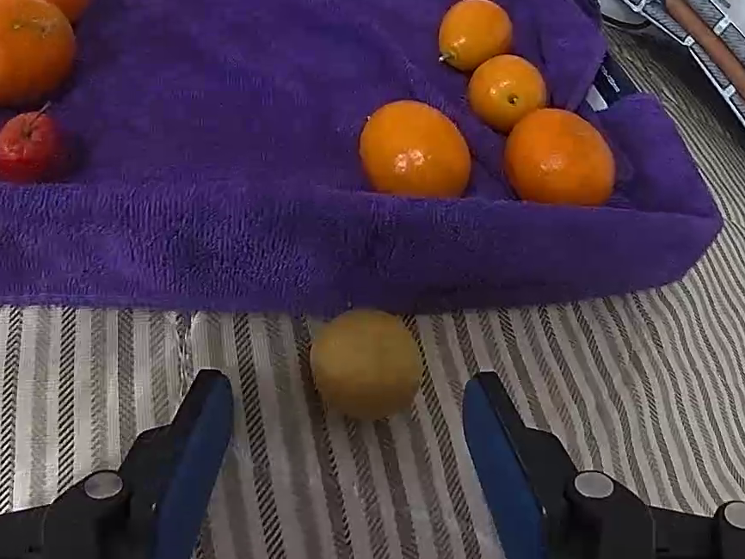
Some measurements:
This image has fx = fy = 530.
Looking at this photo, which side of the small red fruit at [29, 148] holds the yellow fruit at [367, 362], right or left? -> Right.
If the small red fruit at [29, 148] and the yellow fruit at [367, 362] were packed into a tray keeping their left-to-right order from the photo, which end would the small red fruit at [29, 148] go in, right or left? -> Left.
Moving sideways at a steady speed, the purple towel at [218, 132] would exit the picture slowest by heading which way, right or left? -> Right.
